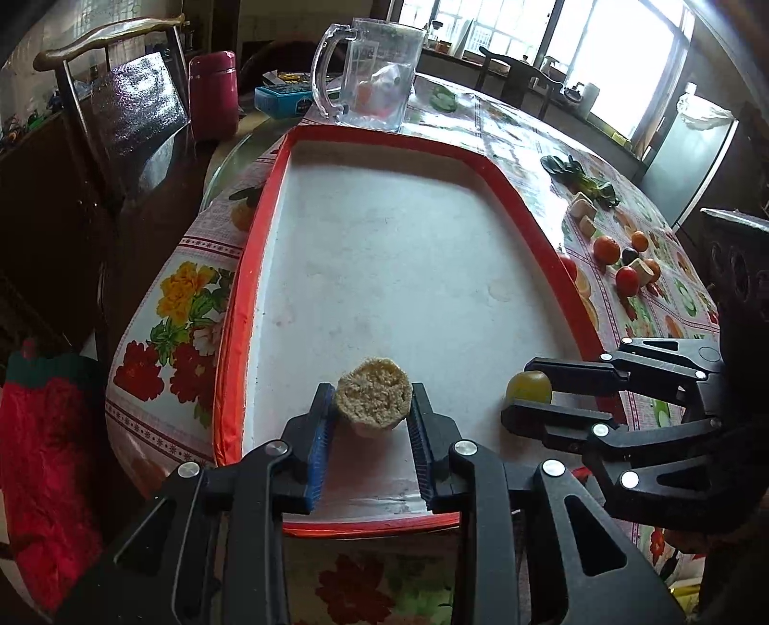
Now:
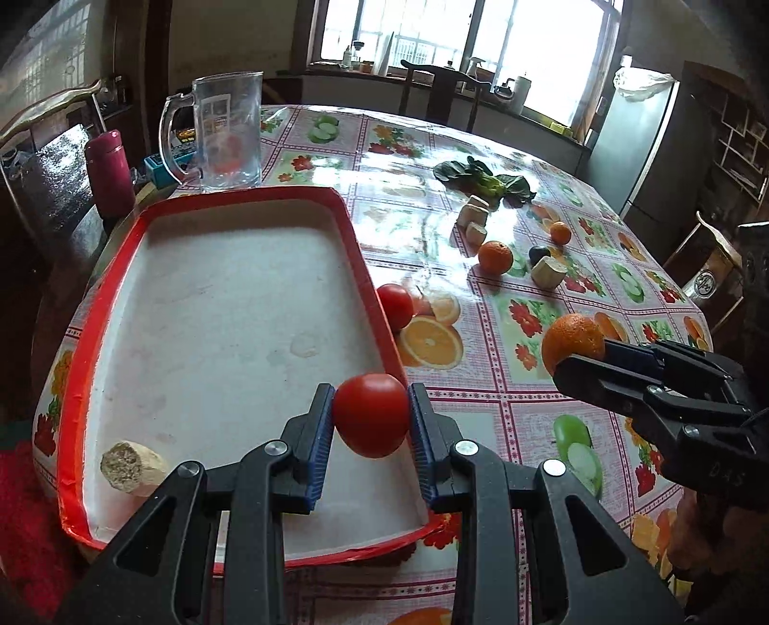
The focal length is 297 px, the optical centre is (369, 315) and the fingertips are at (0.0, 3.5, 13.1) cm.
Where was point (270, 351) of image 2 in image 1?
[470, 291]
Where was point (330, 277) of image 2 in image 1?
[498, 234]
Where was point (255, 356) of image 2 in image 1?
[456, 292]
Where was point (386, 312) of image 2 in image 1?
[569, 275]
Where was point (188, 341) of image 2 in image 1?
[380, 267]
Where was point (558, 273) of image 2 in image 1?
[648, 274]
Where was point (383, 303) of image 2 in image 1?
[565, 267]
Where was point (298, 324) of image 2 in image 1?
[486, 270]
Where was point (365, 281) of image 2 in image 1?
[543, 244]
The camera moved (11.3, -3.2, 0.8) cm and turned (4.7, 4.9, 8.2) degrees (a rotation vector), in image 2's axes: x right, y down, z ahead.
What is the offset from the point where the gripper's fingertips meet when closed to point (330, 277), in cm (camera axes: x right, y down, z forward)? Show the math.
Same point in image 1: (498, 234)
Lens distortion: too large to triangulate
Depth by eye ≈ 23.8 cm
Right of the camera = (x - centre x) * depth / focal length = (330 - 369) * 23.8 / 297 = -3.1 cm
Down from the camera = (y - centre y) * depth / focal length = (277 - 315) * 23.8 / 297 = -3.0 cm
Offset = (right, down, depth) - fingertips = (-3.1, -3.0, 23.8) - (0.0, 3.5, 13.1) = (-3.1, -6.5, 10.7) cm
Would the fingertips close on that exact spot? no
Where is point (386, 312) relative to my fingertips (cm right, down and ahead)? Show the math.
Same point in image 1: (569, 275)
Lens distortion: too large to triangulate
Depth by eye ≈ 19.7 cm
Right of the camera = (x - centre x) * depth / focal length = (386 - 369) * 19.7 / 297 = 1.1 cm
Down from the camera = (y - centre y) * depth / focal length = (312 - 315) * 19.7 / 297 = -0.2 cm
Offset = (right, down, depth) - fingertips = (1.1, -0.2, 19.7) - (0.0, 3.5, 13.1) = (1.1, -3.7, 6.6) cm
Would the fingertips close on that exact spot? no
